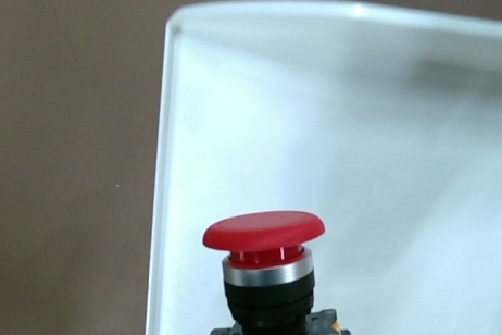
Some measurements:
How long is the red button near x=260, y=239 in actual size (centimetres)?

3.7 cm.

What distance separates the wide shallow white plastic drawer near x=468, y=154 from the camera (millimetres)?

247 mm.

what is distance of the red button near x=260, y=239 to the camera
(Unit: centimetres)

12.8 cm.

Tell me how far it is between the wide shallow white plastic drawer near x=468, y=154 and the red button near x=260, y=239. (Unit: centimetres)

16.5 cm.

